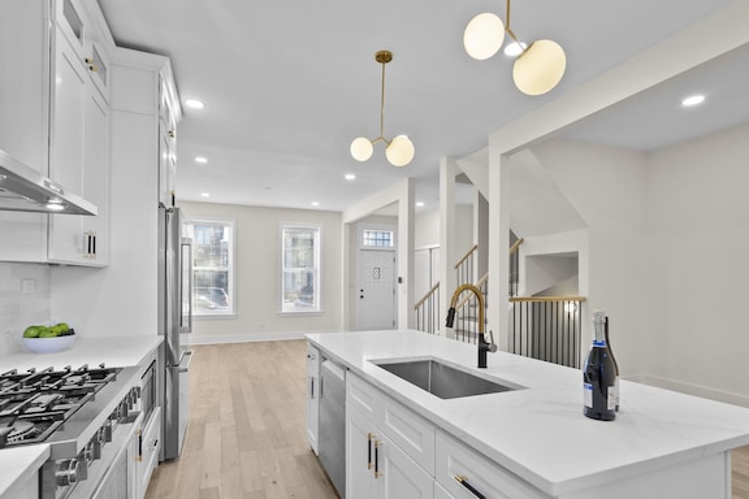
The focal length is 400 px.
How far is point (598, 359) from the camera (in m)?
1.117
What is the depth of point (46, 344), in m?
2.037
